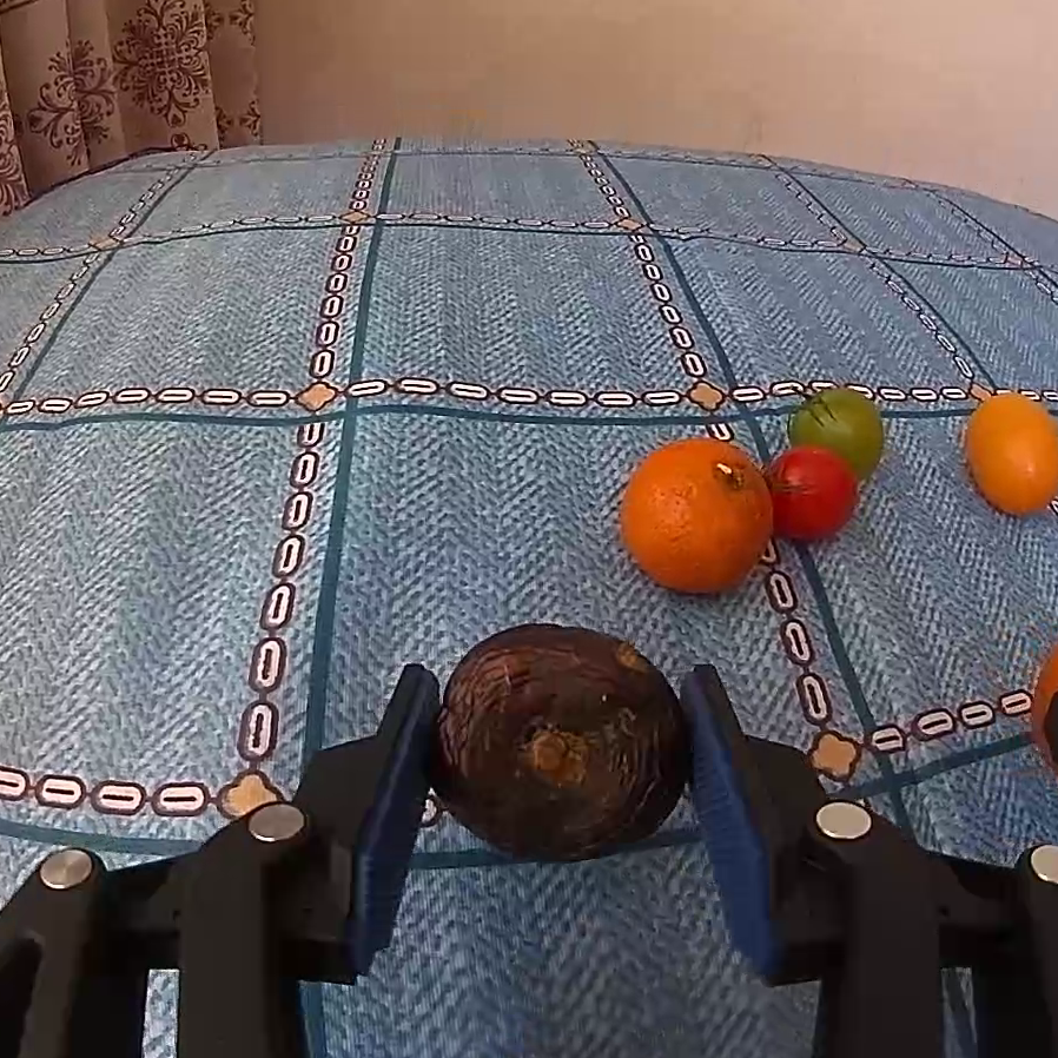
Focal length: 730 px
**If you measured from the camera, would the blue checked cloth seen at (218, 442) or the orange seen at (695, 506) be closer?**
the orange

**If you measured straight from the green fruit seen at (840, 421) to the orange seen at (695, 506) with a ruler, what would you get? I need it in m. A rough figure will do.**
0.07 m

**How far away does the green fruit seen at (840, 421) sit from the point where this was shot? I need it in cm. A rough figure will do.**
20 cm

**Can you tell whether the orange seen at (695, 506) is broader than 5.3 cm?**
no

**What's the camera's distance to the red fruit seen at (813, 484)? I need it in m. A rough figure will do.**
0.19 m

